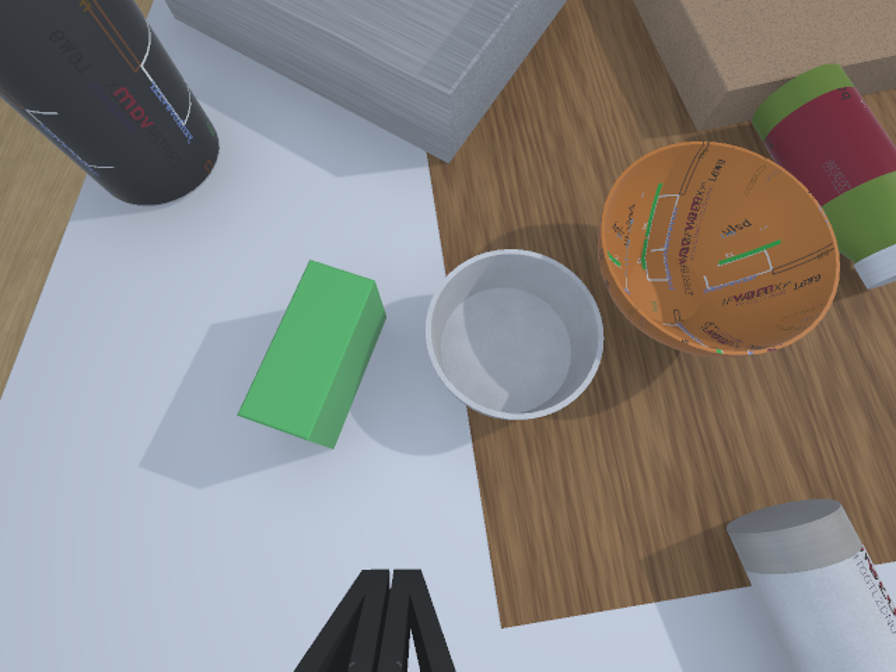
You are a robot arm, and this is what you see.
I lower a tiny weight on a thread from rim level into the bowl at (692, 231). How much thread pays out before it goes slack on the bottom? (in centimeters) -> 5.0 centimeters
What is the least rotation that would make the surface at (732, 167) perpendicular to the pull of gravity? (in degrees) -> 76 deg
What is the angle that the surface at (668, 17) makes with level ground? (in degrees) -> 90 deg
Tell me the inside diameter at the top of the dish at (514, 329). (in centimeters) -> 7.1 centimeters
